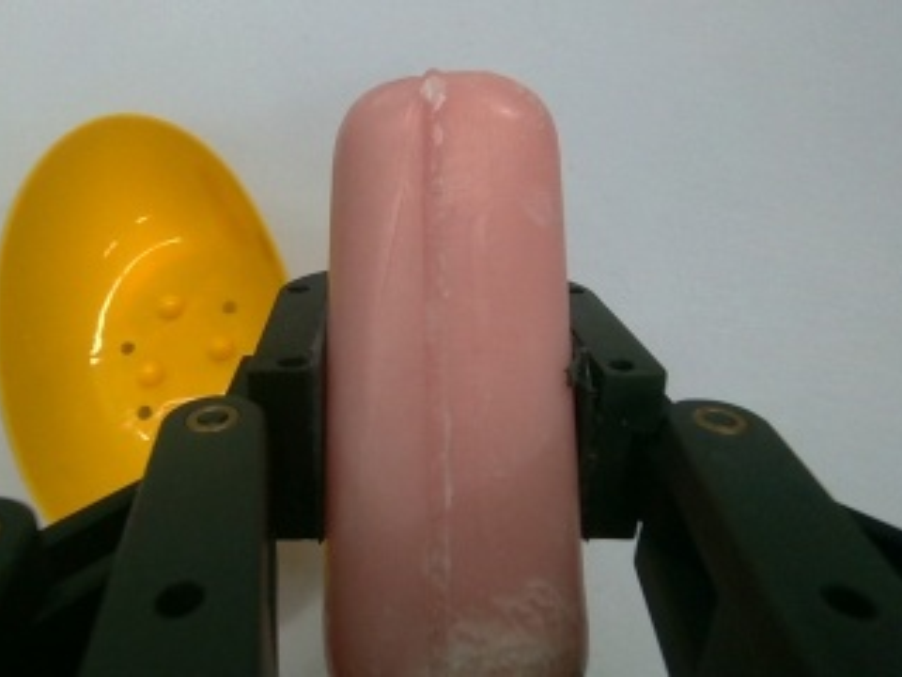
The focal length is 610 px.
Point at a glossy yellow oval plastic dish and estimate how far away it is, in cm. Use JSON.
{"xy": [139, 272], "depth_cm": 18.4}
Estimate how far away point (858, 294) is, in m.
0.214
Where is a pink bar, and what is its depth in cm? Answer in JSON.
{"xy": [452, 509], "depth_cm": 6.6}
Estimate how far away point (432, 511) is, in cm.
6.6
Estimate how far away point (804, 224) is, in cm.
22.3
